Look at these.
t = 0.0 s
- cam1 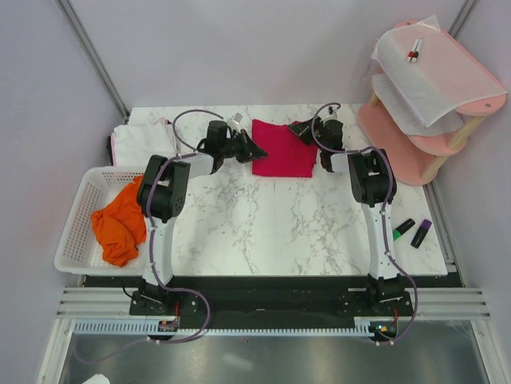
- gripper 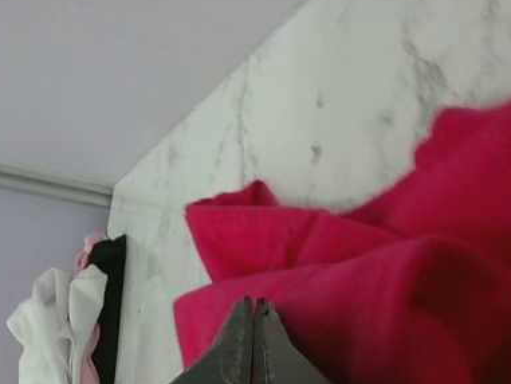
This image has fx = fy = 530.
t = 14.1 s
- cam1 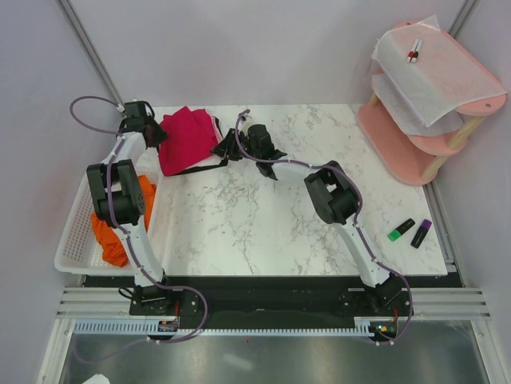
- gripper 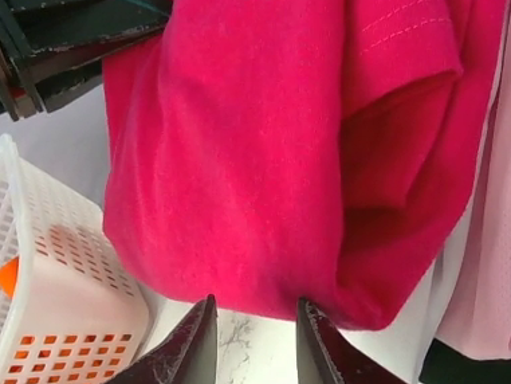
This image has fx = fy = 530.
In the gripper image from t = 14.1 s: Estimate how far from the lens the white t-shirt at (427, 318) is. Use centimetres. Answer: 15.9
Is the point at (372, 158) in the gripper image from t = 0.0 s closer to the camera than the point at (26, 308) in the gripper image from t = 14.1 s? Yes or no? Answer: yes
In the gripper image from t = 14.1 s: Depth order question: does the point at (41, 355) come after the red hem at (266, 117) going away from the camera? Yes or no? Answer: yes
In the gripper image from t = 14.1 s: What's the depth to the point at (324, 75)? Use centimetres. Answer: 15.2
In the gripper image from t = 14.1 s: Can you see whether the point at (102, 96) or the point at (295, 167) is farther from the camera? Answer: point at (102, 96)
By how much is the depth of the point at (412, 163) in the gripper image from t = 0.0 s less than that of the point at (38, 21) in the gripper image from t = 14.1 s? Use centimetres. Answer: 8.7
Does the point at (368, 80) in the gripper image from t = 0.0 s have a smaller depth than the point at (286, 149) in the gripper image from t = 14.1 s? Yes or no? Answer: no
